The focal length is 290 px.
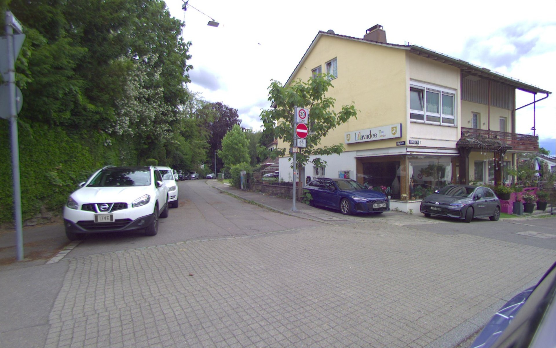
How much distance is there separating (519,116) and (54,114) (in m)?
27.7

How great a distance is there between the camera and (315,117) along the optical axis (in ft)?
48.5

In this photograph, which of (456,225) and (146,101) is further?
(146,101)

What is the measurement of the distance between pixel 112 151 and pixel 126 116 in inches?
83.1

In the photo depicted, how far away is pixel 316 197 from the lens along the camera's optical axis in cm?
1375

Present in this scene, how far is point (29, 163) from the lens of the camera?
291 inches

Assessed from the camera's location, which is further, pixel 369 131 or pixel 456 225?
pixel 369 131

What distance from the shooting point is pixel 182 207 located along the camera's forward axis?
1147 centimetres

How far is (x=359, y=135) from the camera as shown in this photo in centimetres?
1502

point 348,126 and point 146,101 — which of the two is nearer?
point 146,101

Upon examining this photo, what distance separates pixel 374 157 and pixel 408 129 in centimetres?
245

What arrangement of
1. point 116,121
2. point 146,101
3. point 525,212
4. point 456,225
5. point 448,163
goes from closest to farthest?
1. point 456,225
2. point 116,121
3. point 146,101
4. point 448,163
5. point 525,212

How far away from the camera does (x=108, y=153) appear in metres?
10.6

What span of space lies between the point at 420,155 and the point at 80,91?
1380 cm

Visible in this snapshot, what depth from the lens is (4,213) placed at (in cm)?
692

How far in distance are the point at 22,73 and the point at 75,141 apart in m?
3.97

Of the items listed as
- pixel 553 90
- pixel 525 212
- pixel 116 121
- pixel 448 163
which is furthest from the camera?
pixel 553 90

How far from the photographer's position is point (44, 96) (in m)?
7.94

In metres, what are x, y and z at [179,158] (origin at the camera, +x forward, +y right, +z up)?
(46.26, -15.22, 1.83)

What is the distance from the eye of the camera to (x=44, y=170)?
7.73 meters

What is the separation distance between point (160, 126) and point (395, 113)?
442 inches

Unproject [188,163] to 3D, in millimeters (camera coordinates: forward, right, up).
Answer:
(51315, -15240, 1146)

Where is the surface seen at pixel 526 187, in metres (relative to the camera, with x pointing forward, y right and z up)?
(18.37, 16.11, -1.02)
